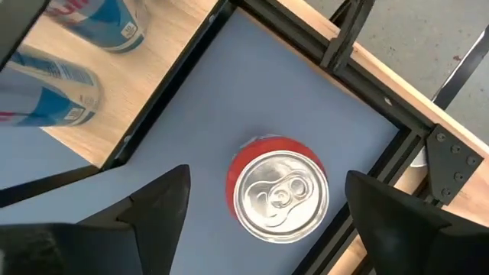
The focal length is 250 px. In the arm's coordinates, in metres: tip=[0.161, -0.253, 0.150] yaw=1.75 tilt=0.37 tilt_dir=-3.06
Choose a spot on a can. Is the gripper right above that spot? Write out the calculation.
Can: at (277, 192)
Spot straight below the gripper: (263, 172)
Error right in the picture ≈ 0.007 m
Error up in the picture ≈ -0.010 m
Picture right, in the arm's axes = (cos(yaw), sin(yaw)) = (cos(1.75), sin(1.75)) = (-0.178, 0.984)
Picture up, in the arm's axes = (-sin(yaw), cos(yaw)) = (-0.984, -0.178)
Move = error right · picture right + error up · picture up = 0.007 · (-0.178, 0.984) + (-0.010) · (-0.984, -0.178) = (0.009, 0.009) m
New position = tip + move = (0.161, -0.253) + (0.009, 0.009) = (0.170, -0.244) m
Distance to move = √(0.009² + 0.009²) = 0.013 m
Lined up (within 0.02 m)? 0.013 < 0.02, so yes
